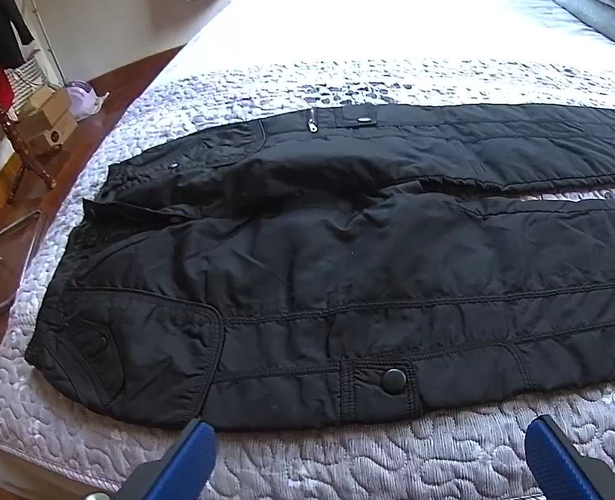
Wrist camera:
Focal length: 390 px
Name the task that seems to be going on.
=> Folding or arranging black pants
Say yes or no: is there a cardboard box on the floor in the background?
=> Yes, there is a cardboard box on the floor in the background.
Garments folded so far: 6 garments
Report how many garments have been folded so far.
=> 6 garments have been folded so far.
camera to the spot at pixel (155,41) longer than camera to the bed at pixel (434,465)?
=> yep
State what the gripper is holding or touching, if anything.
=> Nothing
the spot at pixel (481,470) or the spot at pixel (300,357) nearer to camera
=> the spot at pixel (481,470)
